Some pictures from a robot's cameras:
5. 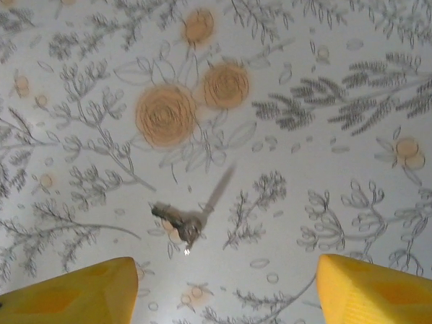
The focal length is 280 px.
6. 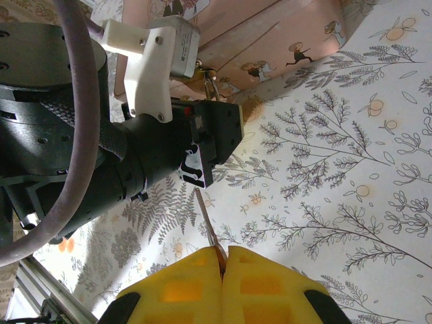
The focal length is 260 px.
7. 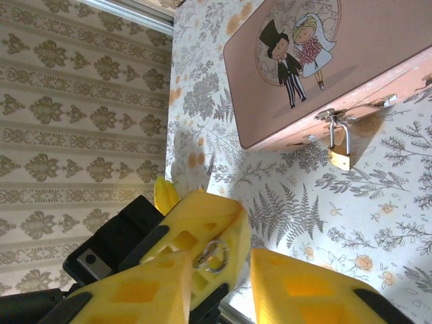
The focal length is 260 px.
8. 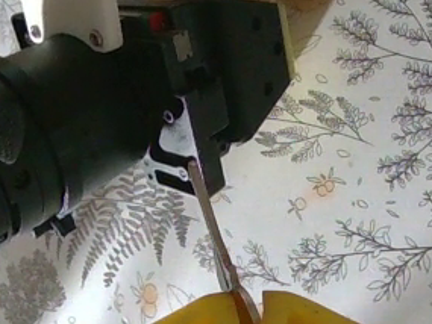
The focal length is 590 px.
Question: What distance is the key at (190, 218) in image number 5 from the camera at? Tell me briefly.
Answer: Around 0.173 m.

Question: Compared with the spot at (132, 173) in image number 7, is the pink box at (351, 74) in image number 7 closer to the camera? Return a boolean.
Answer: True

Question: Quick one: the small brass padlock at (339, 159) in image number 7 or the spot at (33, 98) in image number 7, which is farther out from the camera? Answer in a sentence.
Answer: The spot at (33, 98) in image number 7 sits farther back.

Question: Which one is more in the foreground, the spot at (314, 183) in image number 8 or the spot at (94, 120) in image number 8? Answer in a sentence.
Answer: That would be the spot at (94, 120) in image number 8.

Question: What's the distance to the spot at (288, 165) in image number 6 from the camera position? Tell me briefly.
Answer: 0.248 m, roughly.

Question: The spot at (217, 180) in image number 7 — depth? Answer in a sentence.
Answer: I'd say 0.547 m.

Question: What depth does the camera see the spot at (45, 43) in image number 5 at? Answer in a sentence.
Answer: I'd estimate 0.191 m.

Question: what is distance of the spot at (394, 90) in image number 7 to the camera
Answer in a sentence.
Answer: Its depth is about 0.252 m.

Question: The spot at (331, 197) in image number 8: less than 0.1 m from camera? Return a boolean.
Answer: False

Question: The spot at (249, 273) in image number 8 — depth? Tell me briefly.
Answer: 0.285 m, roughly.

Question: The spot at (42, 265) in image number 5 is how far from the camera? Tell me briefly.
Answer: 0.199 m from the camera.

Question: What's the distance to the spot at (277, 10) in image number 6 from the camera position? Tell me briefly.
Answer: Maybe 0.181 m.

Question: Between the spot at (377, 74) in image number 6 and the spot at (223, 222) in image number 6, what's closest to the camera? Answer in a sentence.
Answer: The spot at (377, 74) in image number 6 is closer.

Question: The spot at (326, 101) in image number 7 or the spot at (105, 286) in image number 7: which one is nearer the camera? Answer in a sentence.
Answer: The spot at (105, 286) in image number 7 is closer.

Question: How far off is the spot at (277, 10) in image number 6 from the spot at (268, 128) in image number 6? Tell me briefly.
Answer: Approximately 0.114 m.

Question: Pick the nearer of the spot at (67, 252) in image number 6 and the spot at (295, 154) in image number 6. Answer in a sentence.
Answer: The spot at (295, 154) in image number 6 is nearer.

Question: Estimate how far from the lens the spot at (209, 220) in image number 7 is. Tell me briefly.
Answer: About 0.132 m from the camera.

